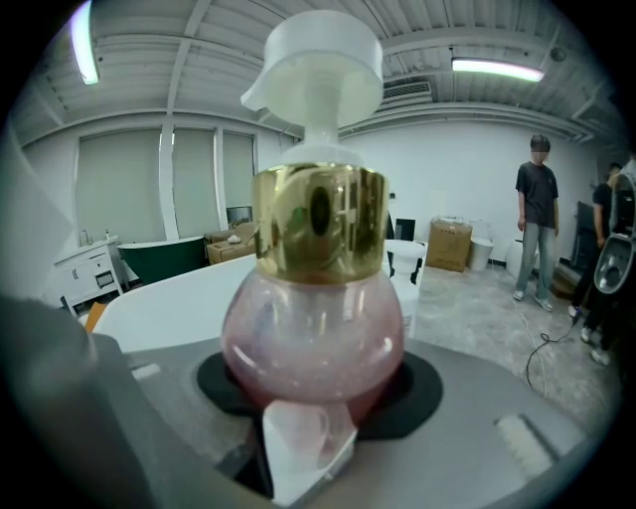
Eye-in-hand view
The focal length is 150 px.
<question>what is distance of the surface at column 396, row 138 to the camera
Roughly is fine. Answer in a sentence.</question>
<answer>Relative to the camera, the surface at column 396, row 138 sits at a depth of 8 feet.</answer>
<question>Is the surface at column 441, row 259 more remote from the camera than the surface at column 207, row 284? Write 1 for yes and 0 for no.</question>
<answer>1</answer>
<question>Please determine whether the surface at column 447, row 303 is closer to the camera than the surface at column 284, row 133. Write 1 for yes and 0 for no.</question>
<answer>1</answer>
<question>Give the depth of the surface at column 239, row 178 relative to the camera. Roughly is fine. Answer in a sentence.</question>
<answer>The surface at column 239, row 178 has a depth from the camera of 9 feet.</answer>
<question>For this image, determine the depth of the surface at column 391, row 140. Roughly is fine. Answer in a sentence.</question>
<answer>In this image, the depth of the surface at column 391, row 140 is roughly 8 feet.</answer>
<question>Taking depth into account, what's the distance between the surface at column 391, row 140 and the surface at column 284, row 133? Roughly is fine. Answer in a sentence.</question>
<answer>The 3D distance between the surface at column 391, row 140 and the surface at column 284, row 133 comes to 8 feet.</answer>
